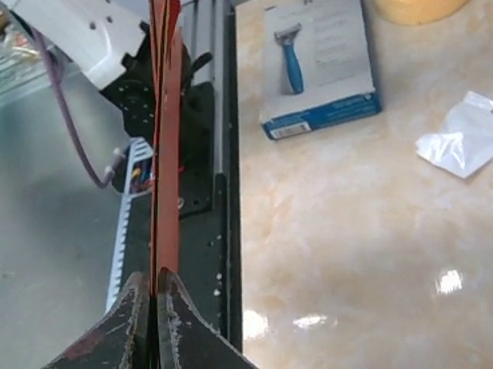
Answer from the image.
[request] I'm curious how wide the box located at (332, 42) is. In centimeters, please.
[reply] 11.4
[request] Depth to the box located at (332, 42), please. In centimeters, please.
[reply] 54.7
